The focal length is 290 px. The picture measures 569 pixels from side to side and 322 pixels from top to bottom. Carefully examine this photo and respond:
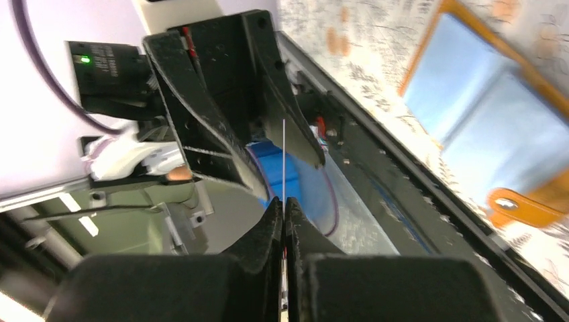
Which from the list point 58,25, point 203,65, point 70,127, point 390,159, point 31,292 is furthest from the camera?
point 31,292

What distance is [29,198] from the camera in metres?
0.80

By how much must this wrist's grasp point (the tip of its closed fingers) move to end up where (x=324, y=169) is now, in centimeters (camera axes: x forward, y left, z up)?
(46.0, -7.9, 0.8)

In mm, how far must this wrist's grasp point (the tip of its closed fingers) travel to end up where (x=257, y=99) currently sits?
108

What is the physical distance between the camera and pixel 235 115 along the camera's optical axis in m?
0.23

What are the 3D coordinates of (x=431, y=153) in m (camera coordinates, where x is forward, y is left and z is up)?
(0.290, -0.144, 0.011)

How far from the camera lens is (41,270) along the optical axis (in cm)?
258.0

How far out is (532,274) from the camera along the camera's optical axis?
0.720 ft

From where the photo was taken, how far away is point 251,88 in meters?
0.23

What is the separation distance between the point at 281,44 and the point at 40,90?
556 mm

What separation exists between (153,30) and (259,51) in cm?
6.9

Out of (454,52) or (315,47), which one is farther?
(315,47)

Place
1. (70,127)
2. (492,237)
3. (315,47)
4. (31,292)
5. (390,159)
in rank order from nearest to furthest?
1. (492,237)
2. (390,159)
3. (315,47)
4. (70,127)
5. (31,292)

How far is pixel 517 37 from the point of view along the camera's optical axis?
18.3 centimetres

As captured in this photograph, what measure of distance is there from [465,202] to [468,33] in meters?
0.14

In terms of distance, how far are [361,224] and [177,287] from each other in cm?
49.9

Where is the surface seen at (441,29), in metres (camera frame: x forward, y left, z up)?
(0.232, -0.124, 0.109)

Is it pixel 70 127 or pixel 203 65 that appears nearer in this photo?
pixel 203 65

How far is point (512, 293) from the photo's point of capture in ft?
0.79

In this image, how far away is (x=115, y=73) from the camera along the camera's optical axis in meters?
0.24

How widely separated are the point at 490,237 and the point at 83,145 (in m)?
0.56

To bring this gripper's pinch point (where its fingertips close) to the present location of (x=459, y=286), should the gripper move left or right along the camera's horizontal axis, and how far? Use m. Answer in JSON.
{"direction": "right", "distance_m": 0.019}

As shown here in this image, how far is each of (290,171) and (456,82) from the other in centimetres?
66.4

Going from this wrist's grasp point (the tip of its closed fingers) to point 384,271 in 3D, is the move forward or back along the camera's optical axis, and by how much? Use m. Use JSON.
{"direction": "back", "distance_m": 0.117}

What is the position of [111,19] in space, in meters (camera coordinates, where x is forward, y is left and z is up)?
(0.606, 0.371, 0.305)

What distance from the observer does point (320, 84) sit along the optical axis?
19.73 inches

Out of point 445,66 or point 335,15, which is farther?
point 335,15
